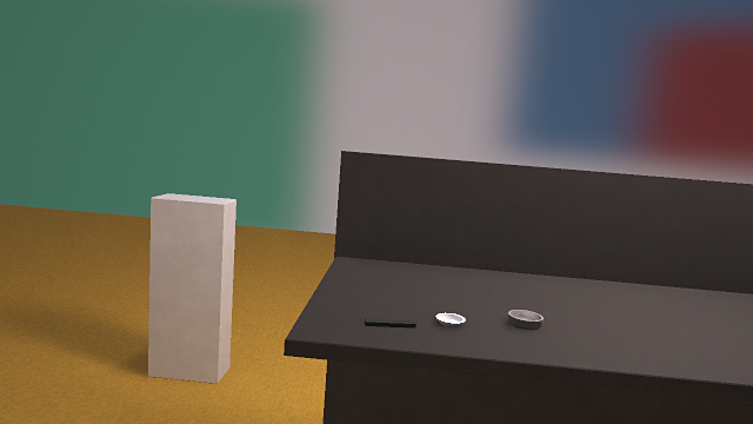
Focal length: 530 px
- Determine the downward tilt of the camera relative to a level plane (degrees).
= 8
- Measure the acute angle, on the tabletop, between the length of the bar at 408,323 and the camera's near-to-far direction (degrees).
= 84
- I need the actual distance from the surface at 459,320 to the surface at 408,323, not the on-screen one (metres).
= 0.111
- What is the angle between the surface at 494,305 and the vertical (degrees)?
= 90
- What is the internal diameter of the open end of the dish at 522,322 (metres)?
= 0.060
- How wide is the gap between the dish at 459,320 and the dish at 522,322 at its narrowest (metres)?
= 0.093
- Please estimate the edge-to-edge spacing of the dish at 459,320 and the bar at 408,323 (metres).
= 0.046
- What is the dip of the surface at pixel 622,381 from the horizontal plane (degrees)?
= 90
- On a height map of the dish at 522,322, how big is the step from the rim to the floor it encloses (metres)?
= 0.014
